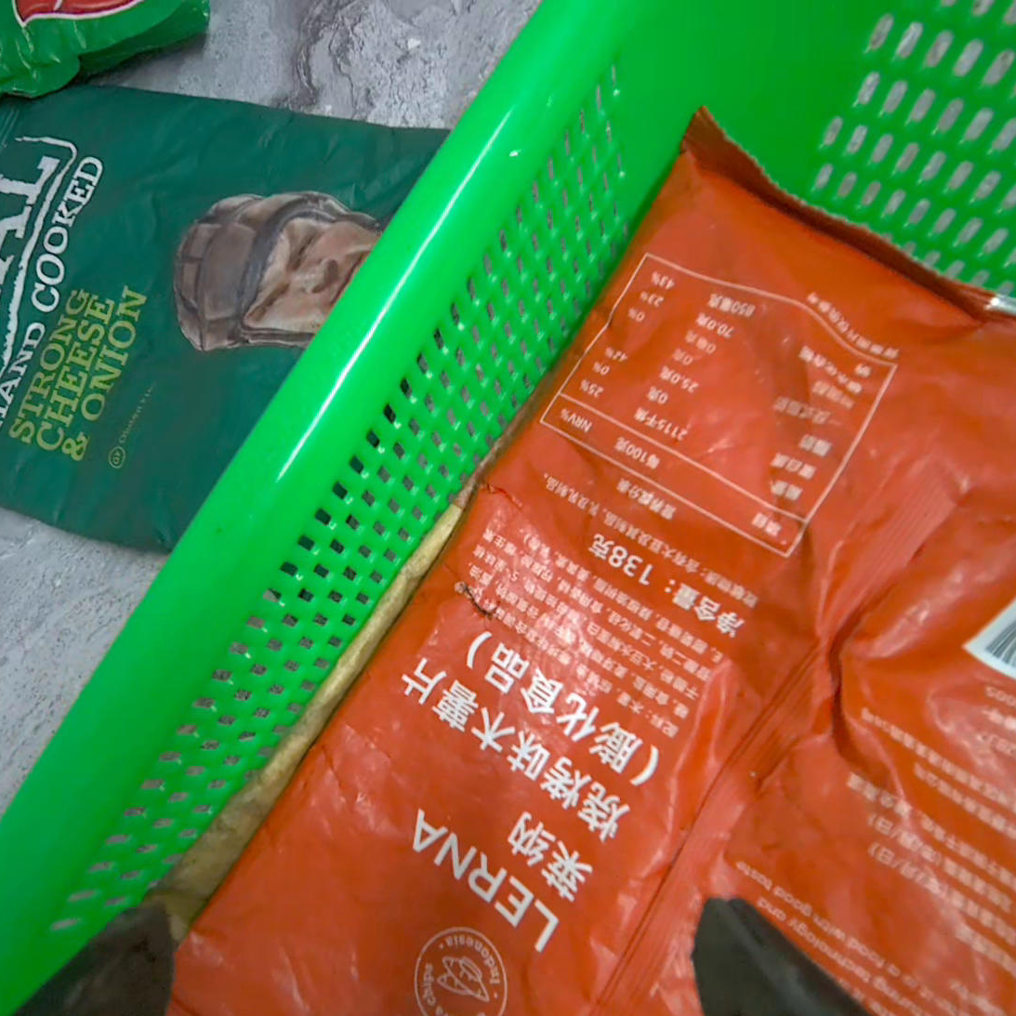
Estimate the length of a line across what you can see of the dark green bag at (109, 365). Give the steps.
True span ≈ 18.6 cm
Opposite edges: (43, 520), (224, 101)
Apparent span = √((224 - 43)² + (520 - 101)²) = 456 px
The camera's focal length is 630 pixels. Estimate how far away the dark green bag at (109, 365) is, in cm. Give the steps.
Depth = focal length × true span / apparent span = 630 × 18.6 / 456 = 25.7 cm
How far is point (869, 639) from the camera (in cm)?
15.0
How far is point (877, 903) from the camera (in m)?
0.143
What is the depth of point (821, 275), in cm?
17.0
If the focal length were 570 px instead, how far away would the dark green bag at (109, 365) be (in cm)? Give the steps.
Depth = focal length × true span / apparent span = 570 × 18.6 / 456 = 23.2 cm
